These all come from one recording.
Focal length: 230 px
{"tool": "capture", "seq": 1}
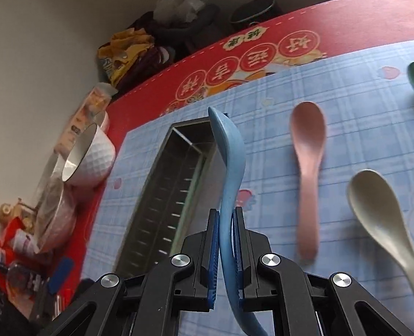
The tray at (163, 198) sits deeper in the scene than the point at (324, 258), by 134 mm.
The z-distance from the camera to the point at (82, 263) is 358 mm.
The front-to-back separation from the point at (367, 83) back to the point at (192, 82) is 233 mm.
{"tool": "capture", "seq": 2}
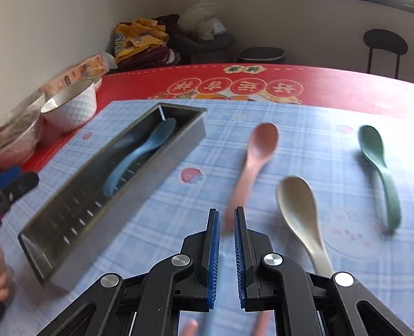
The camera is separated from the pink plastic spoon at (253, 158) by 251 mm.
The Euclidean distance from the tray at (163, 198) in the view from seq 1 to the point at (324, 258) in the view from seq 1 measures 200 mm.
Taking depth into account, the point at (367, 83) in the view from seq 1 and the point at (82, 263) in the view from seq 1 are 526 mm apart.
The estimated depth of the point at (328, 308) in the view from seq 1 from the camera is 58 mm.
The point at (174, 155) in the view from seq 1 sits 297 mm from the camera.
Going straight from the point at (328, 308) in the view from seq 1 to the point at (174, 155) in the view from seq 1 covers 261 mm.
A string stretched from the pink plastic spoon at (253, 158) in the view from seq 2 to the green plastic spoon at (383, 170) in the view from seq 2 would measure 150 mm.
